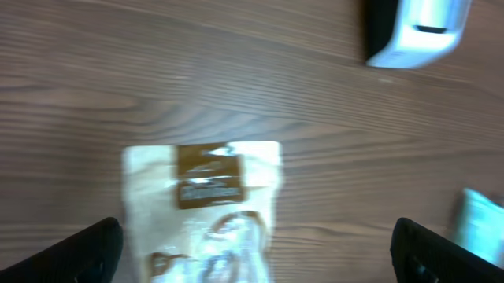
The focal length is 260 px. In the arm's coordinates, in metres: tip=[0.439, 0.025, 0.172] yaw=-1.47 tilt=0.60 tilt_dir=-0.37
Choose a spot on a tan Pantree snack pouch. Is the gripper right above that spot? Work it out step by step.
Tan Pantree snack pouch: pixel (200, 189)
Spot straight below the gripper: (202, 187)
Gap right in the picture ≈ -0.002 m
Gap up in the picture ≈ -0.003 m
Picture right, in the arm's axes = (cos(yaw), sin(yaw)) = (cos(-1.47), sin(-1.47)) = (0.101, -0.995)
Picture up, in the arm's axes = (-sin(yaw), cos(yaw)) = (0.995, 0.101)
Move = gap right * picture right + gap up * picture up = -0.002 * (0.101, -0.995) + (-0.003) * (0.995, 0.101) = (-0.003, 0.002) m
Target = tip + move = (0.439, 0.025) + (-0.003, 0.002) = (0.436, 0.027) m
Distance to move = sqrt((-0.003)^2 + 0.002^2) = 0.004 m
Lined up (within 0.02 m)? 0.004 < 0.02, so yes
